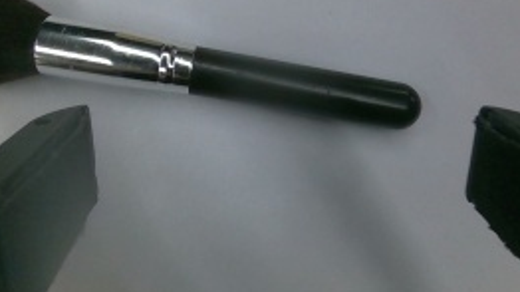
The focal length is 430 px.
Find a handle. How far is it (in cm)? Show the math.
Position in the image: (233, 76)
Opposite edges: (194, 70), (419, 107)
Size in the image = √((419 - 194)² + (107 - 70)²) = 228 px
Actual size ≈ 7.7 cm
Depth = focal length × actual size / size in the image = 430 × 7.7 / 228 = 14.5 cm
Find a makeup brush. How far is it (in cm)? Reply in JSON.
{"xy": [0, 40], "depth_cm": 13.6}
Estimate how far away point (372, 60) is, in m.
0.160
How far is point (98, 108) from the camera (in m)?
0.158
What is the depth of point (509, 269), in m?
0.154
